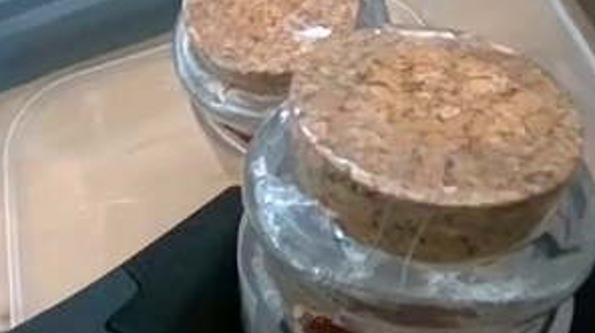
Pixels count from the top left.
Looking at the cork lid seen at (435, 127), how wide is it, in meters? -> 0.029 m
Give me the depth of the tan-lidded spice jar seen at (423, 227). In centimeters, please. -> 6.2 cm
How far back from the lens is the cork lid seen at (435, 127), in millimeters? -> 67 mm
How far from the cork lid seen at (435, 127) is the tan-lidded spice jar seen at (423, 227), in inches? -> 0.4 in
